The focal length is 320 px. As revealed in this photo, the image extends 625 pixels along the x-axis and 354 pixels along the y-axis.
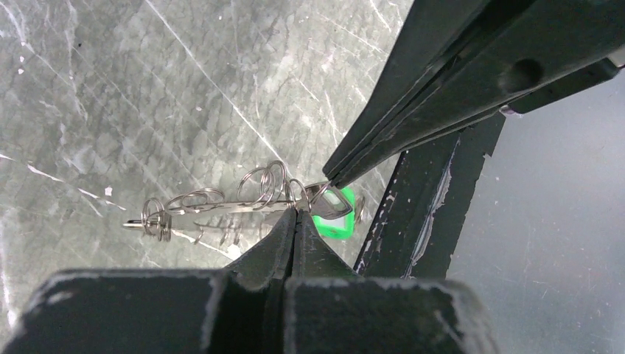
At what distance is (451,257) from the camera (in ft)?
1.31

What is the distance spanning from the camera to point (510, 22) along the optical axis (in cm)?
7.5

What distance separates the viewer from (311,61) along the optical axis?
356 millimetres

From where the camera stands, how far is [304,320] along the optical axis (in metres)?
0.03

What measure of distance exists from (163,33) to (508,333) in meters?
0.55

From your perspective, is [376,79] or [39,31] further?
[376,79]

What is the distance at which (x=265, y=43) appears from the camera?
34.0cm

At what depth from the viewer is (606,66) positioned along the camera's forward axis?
93 mm

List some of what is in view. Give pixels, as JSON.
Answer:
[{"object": "green tag", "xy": [337, 224]}, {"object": "keyring", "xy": [219, 206]}, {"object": "silver key", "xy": [329, 200]}]

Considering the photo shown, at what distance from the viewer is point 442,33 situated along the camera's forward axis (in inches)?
3.36

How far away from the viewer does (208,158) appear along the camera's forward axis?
31.3cm

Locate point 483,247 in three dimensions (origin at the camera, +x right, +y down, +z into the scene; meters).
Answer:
(0.226, 0.090, 0.417)

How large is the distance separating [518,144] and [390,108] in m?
0.44

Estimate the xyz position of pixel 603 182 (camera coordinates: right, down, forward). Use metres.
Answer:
(0.474, 0.006, 0.512)

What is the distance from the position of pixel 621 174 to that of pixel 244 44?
63.9cm

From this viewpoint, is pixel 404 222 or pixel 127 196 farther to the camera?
pixel 404 222

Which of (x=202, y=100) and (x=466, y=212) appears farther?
(x=466, y=212)

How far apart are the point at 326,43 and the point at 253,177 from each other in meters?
0.18
